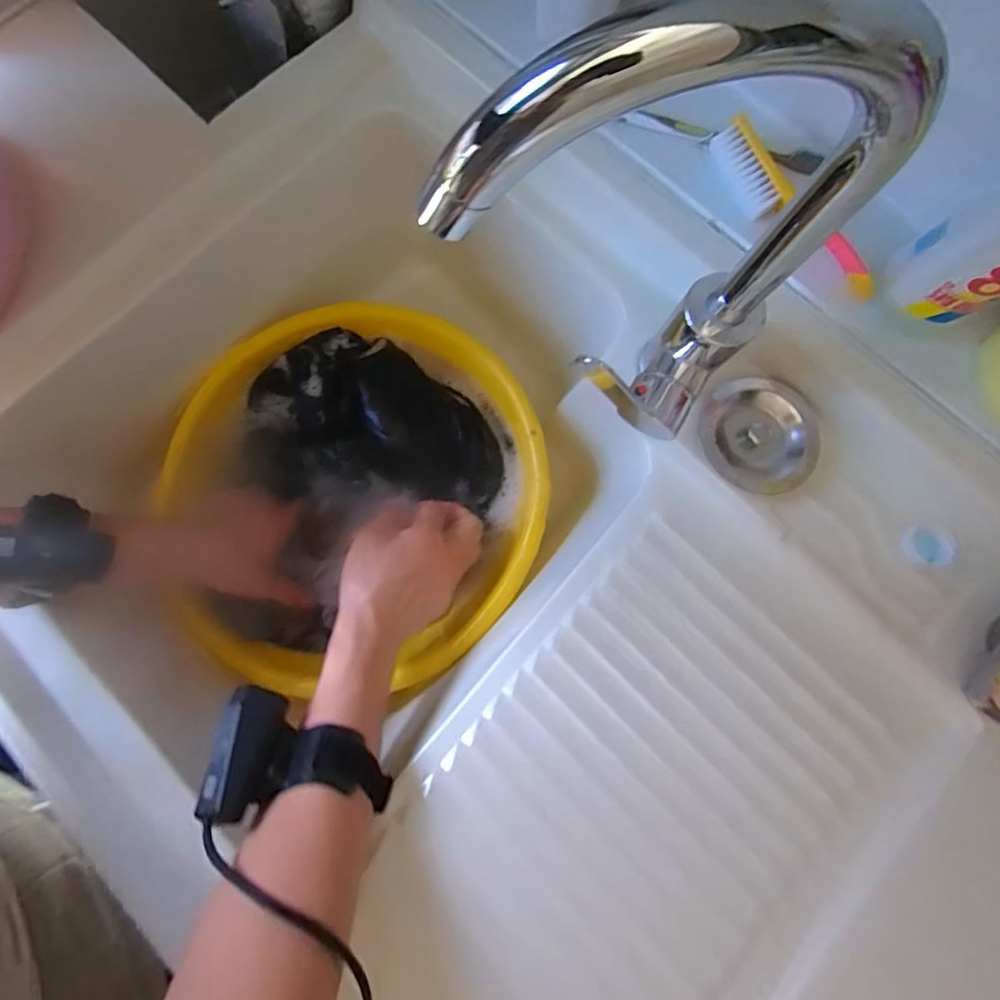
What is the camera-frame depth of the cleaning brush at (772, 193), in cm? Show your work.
Edges: (710, 153), (871, 274)
True span across the line of sight ≈ 14.3 cm
Apparent span = √((871 − 710)² + (274 − 153)²) = 201 px
Focal length ≈ 590 px
Depth = focal length × true span ÷ apparent span = 590 × 14.3 ÷ 201 = 42.0 cm
